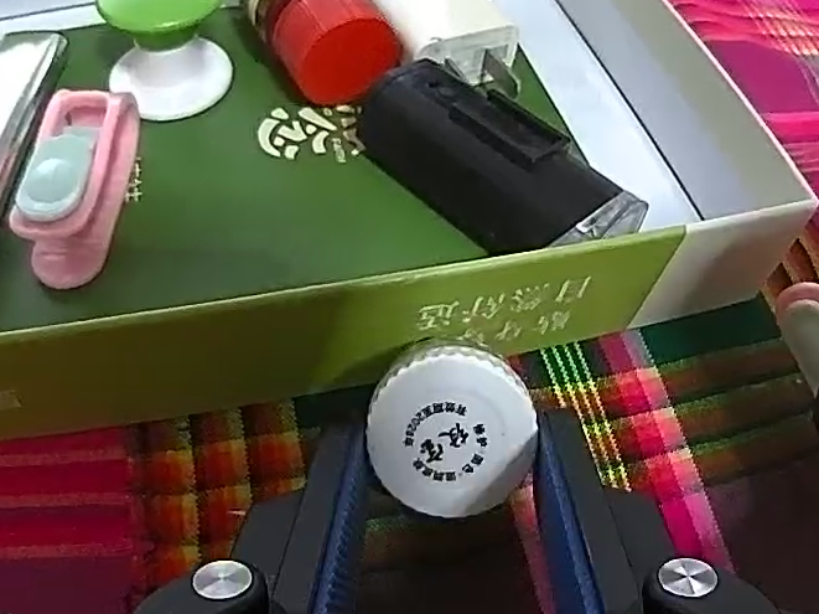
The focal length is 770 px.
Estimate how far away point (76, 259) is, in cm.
14.8
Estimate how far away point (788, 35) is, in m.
0.259
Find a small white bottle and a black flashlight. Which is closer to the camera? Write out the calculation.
Small white bottle: pixel (450, 429), depth ≈ 11.3 cm
Black flashlight: pixel (490, 169), depth ≈ 16.0 cm
Depths: 11.3 < 16.0
Answer: small white bottle
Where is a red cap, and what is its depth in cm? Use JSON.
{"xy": [310, 1], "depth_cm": 17.7}
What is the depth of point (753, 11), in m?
0.266
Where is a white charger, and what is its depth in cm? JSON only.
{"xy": [446, 14], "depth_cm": 19.5}
